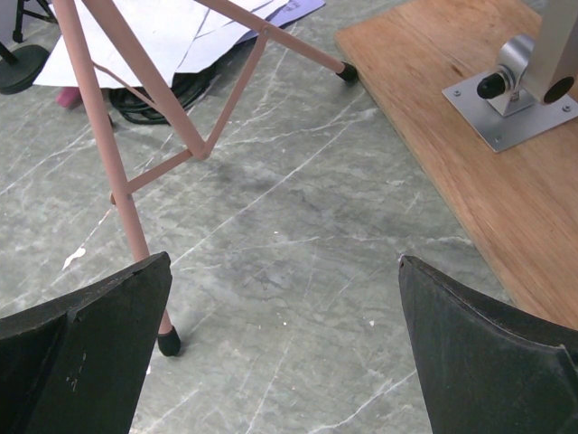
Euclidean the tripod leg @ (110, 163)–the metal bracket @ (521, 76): 36 cm
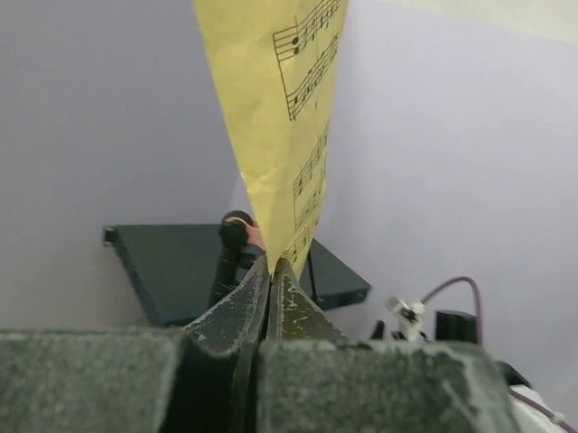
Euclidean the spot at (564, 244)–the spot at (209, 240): 70 cm
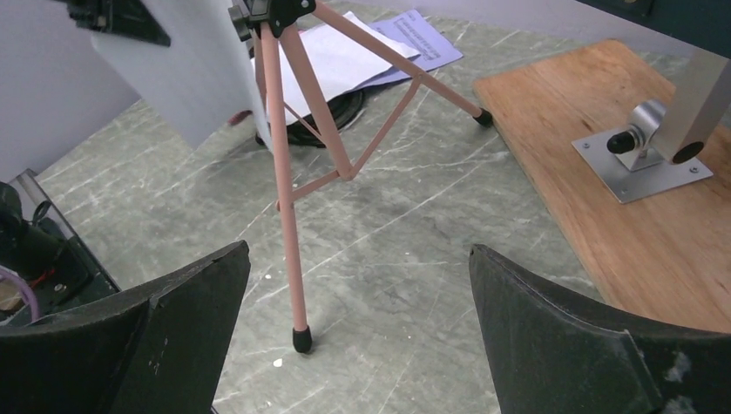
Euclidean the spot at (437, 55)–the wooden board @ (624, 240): 42 cm
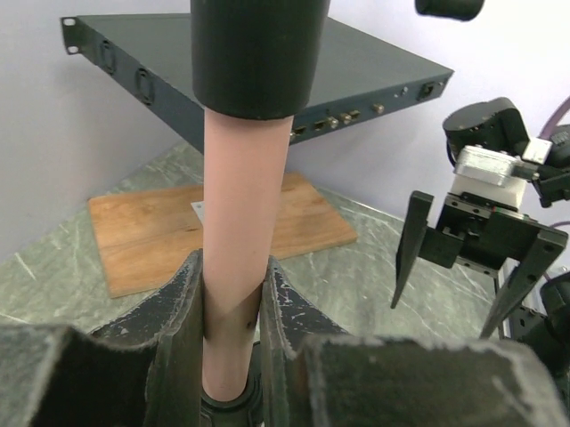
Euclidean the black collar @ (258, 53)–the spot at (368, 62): 50 cm
